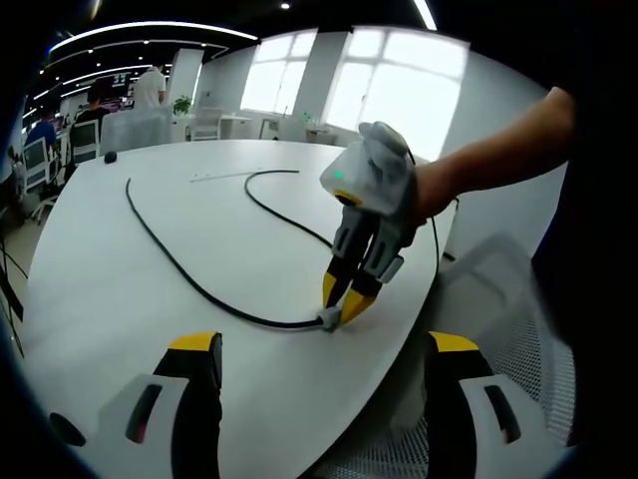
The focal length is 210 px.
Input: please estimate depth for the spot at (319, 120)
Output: around 9.4ft
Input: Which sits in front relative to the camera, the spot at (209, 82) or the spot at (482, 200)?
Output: the spot at (482, 200)
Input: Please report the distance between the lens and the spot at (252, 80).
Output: around 11.6ft
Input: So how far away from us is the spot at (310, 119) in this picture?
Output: around 9.7ft
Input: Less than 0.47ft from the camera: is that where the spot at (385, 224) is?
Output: no
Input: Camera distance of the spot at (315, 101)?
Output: around 9.2ft
